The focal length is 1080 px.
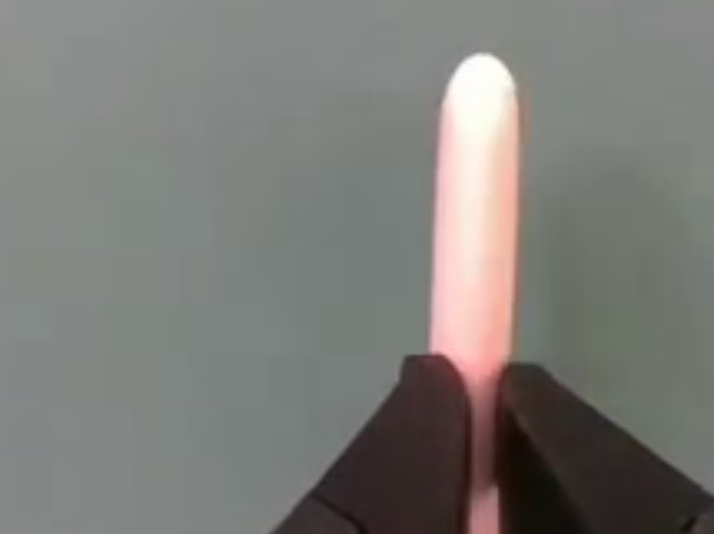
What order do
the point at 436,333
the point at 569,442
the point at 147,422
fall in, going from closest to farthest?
the point at 569,442 < the point at 436,333 < the point at 147,422

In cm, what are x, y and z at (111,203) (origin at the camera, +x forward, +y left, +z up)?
(13.0, 3.0, 0.8)

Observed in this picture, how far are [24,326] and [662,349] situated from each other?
0.251ft

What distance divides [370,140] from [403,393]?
3.7cm

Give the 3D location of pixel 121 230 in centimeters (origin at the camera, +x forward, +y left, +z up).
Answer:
(13.0, 2.8, 0.5)

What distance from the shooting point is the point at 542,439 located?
0.09m

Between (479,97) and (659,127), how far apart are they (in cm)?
2.3

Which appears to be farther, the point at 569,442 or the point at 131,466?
the point at 131,466

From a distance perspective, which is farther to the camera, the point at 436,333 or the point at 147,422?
the point at 147,422

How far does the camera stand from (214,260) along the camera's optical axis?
12.9 centimetres

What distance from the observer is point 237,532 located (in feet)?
0.43

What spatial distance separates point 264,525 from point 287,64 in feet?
0.18

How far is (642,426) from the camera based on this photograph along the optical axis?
0.12 m

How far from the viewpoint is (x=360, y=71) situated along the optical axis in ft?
0.40

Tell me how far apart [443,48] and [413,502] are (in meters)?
0.06

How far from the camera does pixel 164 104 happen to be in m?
0.13

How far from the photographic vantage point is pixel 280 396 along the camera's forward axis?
0.424ft

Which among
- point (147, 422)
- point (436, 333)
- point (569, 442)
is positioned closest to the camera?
point (569, 442)

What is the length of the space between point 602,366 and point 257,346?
0.04 metres

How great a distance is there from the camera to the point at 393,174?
12.4 cm

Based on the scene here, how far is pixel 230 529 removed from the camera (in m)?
0.13

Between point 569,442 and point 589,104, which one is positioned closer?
point 569,442

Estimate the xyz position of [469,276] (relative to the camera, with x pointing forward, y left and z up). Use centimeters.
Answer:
(10.8, -1.1, -0.1)
